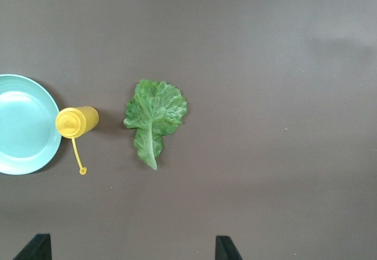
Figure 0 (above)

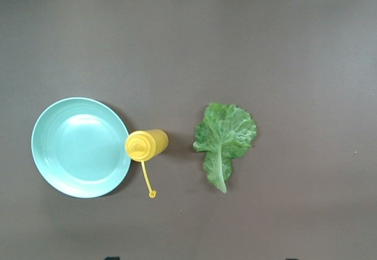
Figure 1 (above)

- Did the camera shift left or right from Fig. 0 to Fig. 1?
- left
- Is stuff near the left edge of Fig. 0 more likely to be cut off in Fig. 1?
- no
